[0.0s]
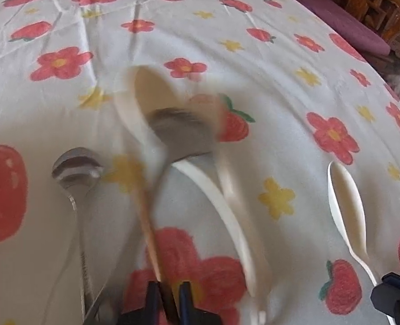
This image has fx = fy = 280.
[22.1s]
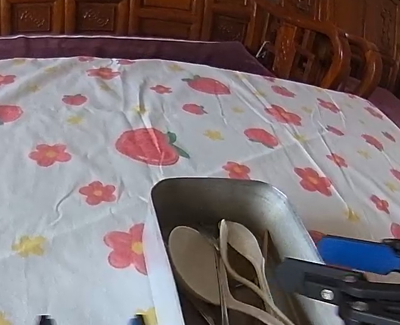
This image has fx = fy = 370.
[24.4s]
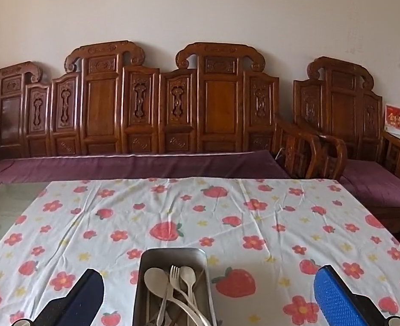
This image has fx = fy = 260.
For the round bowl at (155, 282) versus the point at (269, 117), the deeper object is the point at (269, 117).
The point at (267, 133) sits 60 inches from the camera.
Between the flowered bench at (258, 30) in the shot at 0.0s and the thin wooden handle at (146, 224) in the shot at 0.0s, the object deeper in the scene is the flowered bench.
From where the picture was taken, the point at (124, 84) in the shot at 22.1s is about 22 inches away.
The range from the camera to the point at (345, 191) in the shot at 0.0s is 6 inches.
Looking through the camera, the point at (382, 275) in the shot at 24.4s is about 18 inches away.
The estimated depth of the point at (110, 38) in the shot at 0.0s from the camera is 10 inches.
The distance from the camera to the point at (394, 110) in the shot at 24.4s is 59 inches.
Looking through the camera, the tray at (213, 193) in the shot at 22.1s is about 12 inches away.
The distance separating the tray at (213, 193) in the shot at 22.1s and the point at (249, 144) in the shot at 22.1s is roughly 8 inches.
